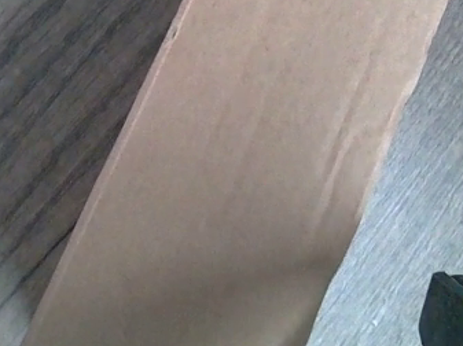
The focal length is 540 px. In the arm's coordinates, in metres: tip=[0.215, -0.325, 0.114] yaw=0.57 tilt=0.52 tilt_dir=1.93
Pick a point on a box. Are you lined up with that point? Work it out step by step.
Box: at (175, 317)
Where the gripper would land: (169, 293)
Gap right in the image ≈ 0.002 m
Gap up in the image ≈ -0.005 m
Image right, in the arm's axes = (cos(yaw), sin(yaw)) = (cos(0.57), sin(0.57)) = (0.842, 0.540)
Image up, in the arm's axes = (-sin(yaw), cos(yaw)) = (-0.540, 0.842)
Move = gap right × image right + gap up × image up = 0.002 × (0.842, 0.540) + (-0.005) × (-0.540, 0.842) = (0.004, -0.003) m
Target = tip + move = (0.215, -0.325) + (0.004, -0.003) = (0.219, -0.328) m
Distance to move = √(0.004² + (-0.003)²) = 0.005 m
Lined up (within 0.02 m)? 0.005 < 0.02, so yes
